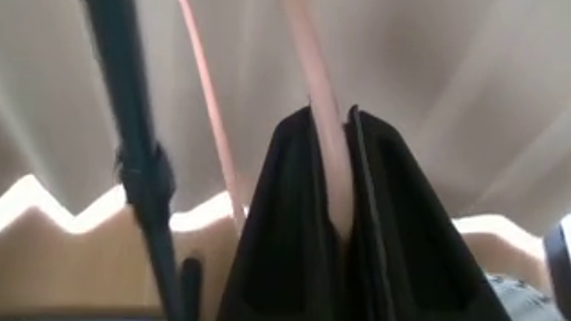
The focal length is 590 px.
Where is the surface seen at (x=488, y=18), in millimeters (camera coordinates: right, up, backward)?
(242, 169, -694)

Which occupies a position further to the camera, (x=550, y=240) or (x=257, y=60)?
(x=550, y=240)

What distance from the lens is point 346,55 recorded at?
748 millimetres

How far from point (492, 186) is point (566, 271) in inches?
8.57

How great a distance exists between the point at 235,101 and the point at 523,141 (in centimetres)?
47.9

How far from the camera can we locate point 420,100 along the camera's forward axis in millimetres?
845

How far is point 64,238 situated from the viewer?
1.052 metres

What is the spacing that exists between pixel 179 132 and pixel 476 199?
61.6 centimetres

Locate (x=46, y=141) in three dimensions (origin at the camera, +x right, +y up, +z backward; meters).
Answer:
(-0.363, 0.029, -0.893)

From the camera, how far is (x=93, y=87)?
76.2 cm

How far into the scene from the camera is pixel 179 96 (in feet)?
2.605

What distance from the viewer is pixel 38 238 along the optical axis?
1.045 metres

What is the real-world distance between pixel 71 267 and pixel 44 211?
0.383 ft

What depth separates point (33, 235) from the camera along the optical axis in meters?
1.046

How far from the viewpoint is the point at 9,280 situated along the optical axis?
3.325 feet

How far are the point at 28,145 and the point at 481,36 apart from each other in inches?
26.83

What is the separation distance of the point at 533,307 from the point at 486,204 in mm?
473

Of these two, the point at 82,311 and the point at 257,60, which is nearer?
the point at 257,60

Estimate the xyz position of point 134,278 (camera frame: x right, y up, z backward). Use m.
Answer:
(-0.268, -0.210, -1.048)

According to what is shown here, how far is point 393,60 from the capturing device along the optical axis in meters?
0.768
